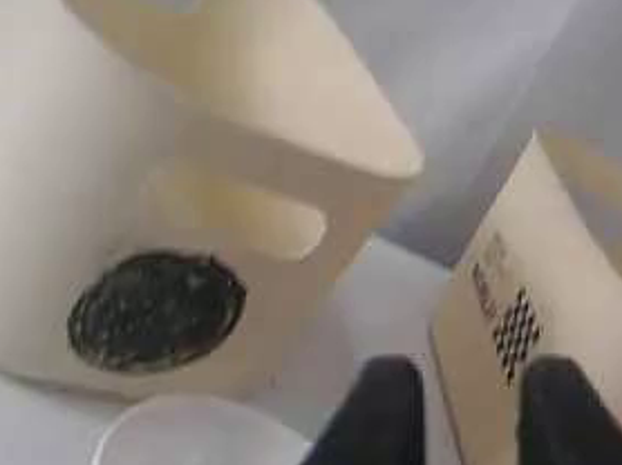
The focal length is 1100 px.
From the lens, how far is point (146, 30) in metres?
0.645

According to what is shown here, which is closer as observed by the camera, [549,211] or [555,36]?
[549,211]

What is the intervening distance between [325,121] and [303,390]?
13.8 cm

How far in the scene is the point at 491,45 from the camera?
798 mm

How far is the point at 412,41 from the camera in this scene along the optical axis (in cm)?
79.3

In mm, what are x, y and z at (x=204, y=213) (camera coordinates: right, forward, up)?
(-42, 447, 8)

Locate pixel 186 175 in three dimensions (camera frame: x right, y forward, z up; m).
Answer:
(-0.046, 0.426, 0.022)

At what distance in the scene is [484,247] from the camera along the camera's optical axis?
0.662 metres

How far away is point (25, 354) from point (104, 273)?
0.158 ft

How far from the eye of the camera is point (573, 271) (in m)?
0.545

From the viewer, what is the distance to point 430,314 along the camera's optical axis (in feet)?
2.449

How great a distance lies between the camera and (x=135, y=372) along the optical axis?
478mm

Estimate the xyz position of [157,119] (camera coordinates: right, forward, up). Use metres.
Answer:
(-0.055, 0.408, 0.041)

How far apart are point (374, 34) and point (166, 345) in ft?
1.256

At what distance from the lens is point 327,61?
1.940 ft

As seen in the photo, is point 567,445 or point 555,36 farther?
point 555,36

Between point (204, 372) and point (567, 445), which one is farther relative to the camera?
point (204, 372)

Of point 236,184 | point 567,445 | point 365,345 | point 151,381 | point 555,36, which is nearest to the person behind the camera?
point 567,445

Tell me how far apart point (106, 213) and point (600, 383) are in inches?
9.55

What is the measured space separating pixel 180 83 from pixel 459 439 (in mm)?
261

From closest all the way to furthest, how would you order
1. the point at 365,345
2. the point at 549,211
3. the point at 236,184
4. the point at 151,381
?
the point at 236,184
the point at 151,381
the point at 549,211
the point at 365,345

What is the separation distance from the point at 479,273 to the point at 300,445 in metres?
0.249

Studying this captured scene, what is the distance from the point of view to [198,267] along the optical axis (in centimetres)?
45.2
